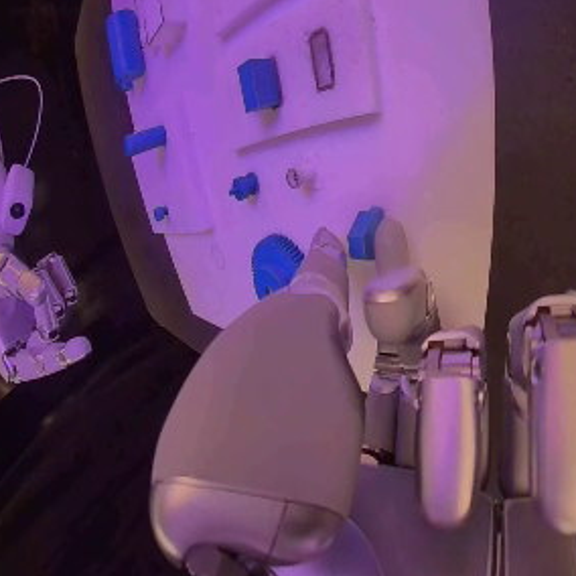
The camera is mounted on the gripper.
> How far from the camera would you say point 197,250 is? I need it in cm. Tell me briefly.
The depth of point 197,250 is 32.6 cm.
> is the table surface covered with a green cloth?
No, it's bare and pale under purplish light.
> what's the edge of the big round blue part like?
It has a row of small teeth along its rim.
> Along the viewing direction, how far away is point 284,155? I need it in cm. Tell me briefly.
The distance from the camera to point 284,155 is 17.8 cm.
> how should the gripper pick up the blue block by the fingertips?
Pinch it gently on opposite sides.
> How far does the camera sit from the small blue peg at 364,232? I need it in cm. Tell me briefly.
In this image, the depth of the small blue peg at 364,232 is roughly 13.4 cm.
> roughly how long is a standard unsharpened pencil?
A standard unsharpened pencil is about 19 cm long.
